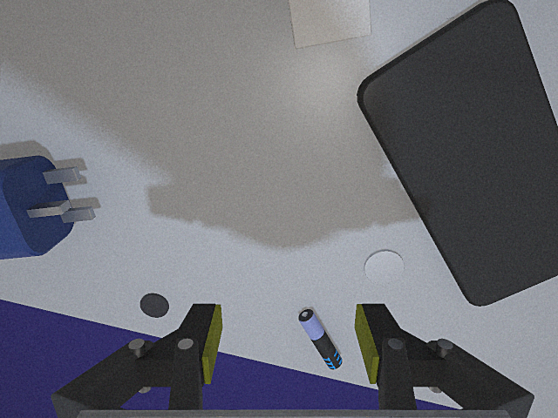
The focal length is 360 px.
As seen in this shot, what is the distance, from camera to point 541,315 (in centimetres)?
21.7

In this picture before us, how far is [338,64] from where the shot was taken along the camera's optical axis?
0.535 ft

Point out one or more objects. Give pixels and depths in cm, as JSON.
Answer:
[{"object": "battery", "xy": [320, 339], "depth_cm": 21.8}, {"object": "coin", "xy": [384, 266], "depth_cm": 20.4}, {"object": "charger", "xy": [29, 205], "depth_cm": 16.7}, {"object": "phone", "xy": [474, 149], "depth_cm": 16.9}]

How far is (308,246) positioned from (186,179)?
0.077m

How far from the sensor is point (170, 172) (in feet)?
0.617

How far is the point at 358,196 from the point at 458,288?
0.086 m

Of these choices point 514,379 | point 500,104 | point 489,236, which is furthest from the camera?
point 514,379

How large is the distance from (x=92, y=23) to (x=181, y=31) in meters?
0.040

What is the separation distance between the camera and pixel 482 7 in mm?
145

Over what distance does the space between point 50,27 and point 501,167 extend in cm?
22.1

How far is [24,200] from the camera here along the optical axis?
165 millimetres

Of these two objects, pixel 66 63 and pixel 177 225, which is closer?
pixel 66 63

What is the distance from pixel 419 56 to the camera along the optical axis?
0.502ft

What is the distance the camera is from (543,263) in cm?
19.2

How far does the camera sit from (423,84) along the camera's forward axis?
15.8 centimetres

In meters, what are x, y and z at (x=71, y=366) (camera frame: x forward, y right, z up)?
(1.480, -0.862, -0.655)

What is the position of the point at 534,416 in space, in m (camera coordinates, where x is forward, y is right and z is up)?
(0.253, 0.182, -0.148)

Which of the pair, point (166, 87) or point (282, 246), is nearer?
point (166, 87)
